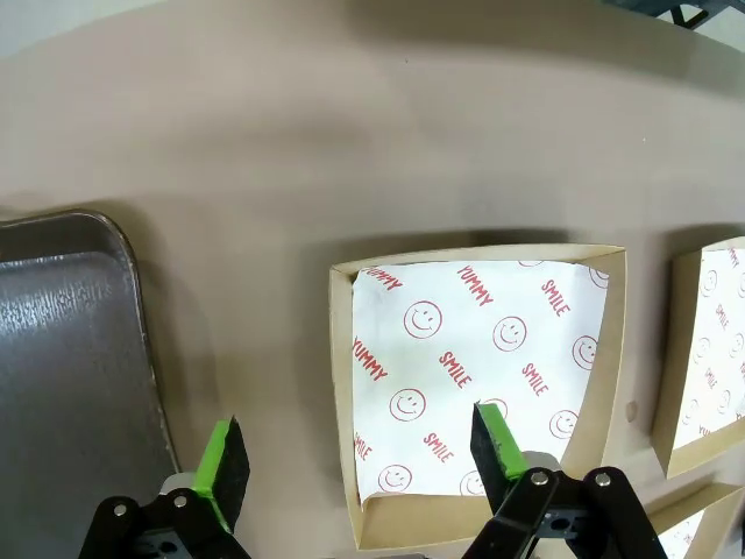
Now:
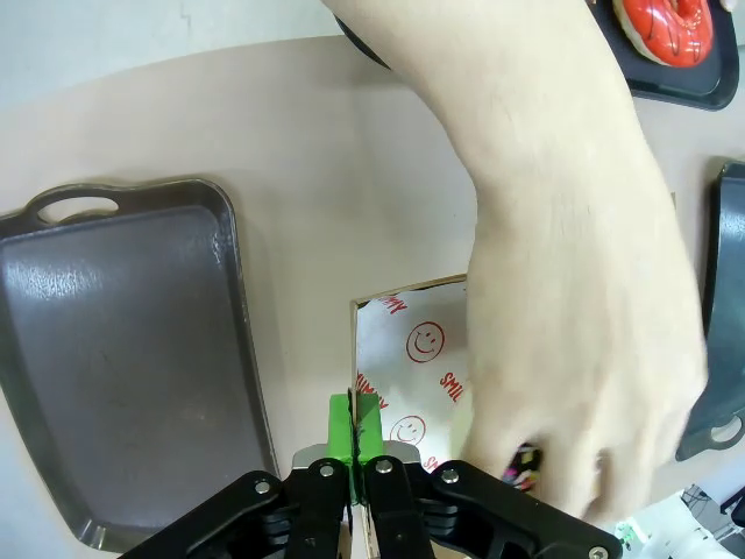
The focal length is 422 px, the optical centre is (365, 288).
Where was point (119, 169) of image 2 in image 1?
[8, 191]
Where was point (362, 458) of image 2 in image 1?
on the gripper
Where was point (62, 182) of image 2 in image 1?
out of view
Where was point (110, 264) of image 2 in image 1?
out of view
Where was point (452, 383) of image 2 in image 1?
moved
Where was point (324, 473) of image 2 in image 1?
on the gripper
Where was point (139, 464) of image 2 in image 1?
out of view
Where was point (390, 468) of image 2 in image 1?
on the gripper
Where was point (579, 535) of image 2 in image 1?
on the gripper
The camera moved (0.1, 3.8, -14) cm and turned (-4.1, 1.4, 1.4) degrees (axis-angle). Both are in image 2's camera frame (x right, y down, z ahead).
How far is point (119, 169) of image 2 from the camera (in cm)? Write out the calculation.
In image 1: (8, 191)
Lens distortion: too large to triangulate
Depth ≈ 29.9 cm
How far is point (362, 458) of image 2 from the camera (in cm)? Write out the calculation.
In image 1: it moves with the camera, so can't triangulate
Depth ≈ 11.1 cm
